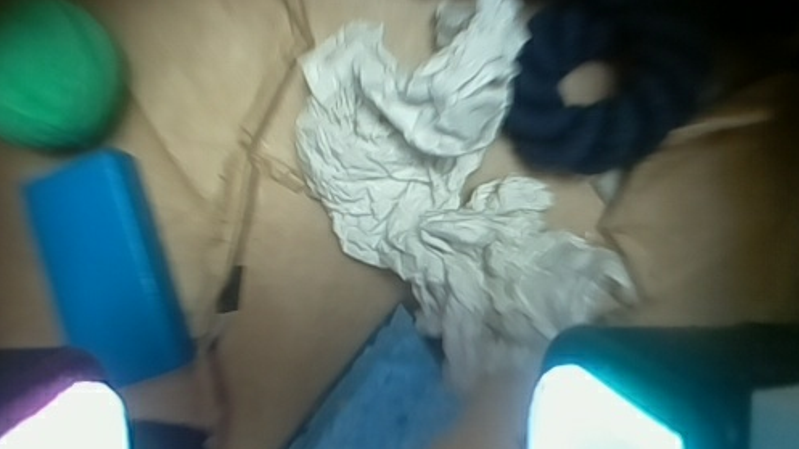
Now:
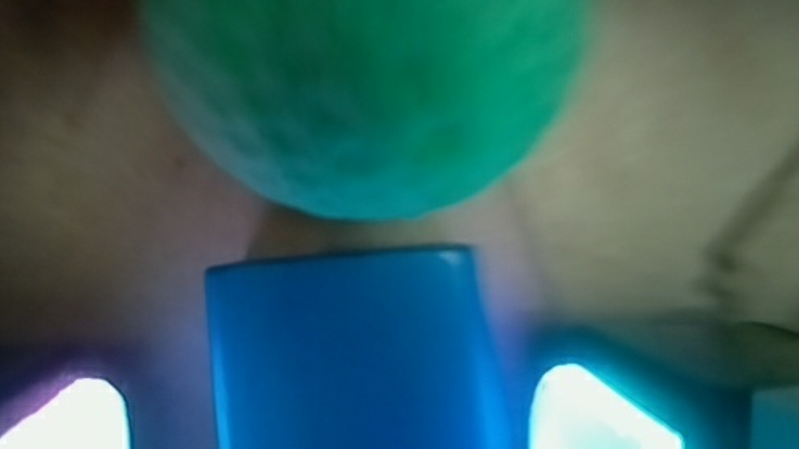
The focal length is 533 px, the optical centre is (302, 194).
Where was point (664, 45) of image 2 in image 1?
[167, 39]
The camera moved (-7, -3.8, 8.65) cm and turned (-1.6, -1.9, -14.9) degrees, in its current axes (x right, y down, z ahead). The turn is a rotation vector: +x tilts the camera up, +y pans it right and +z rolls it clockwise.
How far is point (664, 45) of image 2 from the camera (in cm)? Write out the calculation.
In image 1: (167, 39)
Lens distortion: too large to triangulate
Depth by eye ≈ 6.8 cm
